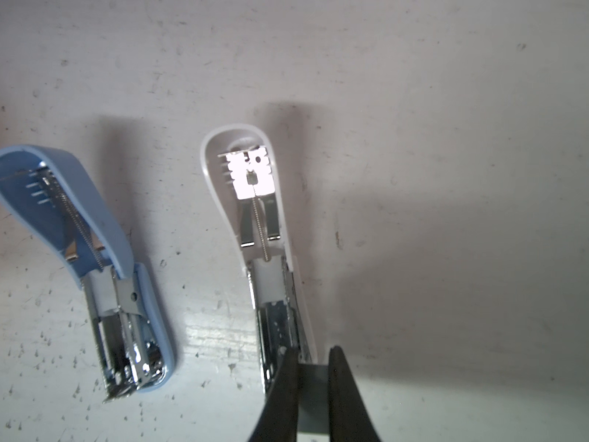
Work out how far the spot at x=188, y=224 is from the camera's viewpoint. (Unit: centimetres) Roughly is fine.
13
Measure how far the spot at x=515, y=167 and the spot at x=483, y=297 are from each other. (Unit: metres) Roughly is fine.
0.06
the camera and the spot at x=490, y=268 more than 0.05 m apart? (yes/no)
Yes.
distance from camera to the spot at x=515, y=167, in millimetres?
110
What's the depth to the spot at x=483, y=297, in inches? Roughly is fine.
4
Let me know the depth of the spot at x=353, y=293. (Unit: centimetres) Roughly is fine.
12
